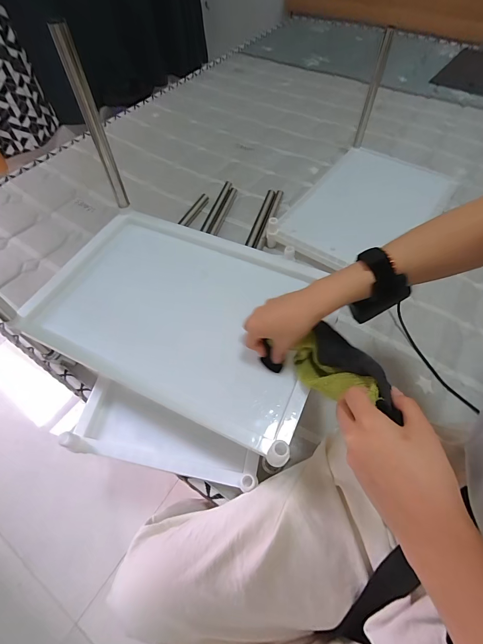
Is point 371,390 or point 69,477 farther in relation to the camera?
point 69,477

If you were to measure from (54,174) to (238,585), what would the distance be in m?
1.036

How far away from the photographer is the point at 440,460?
220 millimetres

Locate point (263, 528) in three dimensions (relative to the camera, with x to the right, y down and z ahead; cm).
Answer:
(2.5, 23.5, 35.5)

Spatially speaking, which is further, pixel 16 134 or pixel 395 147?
pixel 16 134

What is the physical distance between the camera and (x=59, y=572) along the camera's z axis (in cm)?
75.2

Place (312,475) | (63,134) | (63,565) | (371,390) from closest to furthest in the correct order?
(371,390)
(312,475)
(63,565)
(63,134)

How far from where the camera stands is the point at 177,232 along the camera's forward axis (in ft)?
1.863

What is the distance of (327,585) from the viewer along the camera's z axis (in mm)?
333

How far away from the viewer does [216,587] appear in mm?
338

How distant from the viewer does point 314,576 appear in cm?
33.4

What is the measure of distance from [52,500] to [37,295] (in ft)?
2.221

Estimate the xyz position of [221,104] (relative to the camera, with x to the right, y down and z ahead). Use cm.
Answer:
(-7.2, -75.9, 109.0)

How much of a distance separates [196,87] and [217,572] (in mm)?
1411

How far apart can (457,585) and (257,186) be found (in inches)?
33.68

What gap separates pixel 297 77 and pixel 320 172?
2.035ft

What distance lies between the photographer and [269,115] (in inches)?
41.04

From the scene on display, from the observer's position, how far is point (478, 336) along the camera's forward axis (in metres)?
0.582

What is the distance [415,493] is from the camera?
0.209 meters

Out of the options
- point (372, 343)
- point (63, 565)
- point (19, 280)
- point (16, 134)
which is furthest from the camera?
point (16, 134)

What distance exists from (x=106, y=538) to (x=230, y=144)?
115.9 centimetres

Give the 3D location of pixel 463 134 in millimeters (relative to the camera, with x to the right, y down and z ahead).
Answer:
(692, -584, 973)

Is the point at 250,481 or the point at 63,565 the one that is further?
the point at 63,565
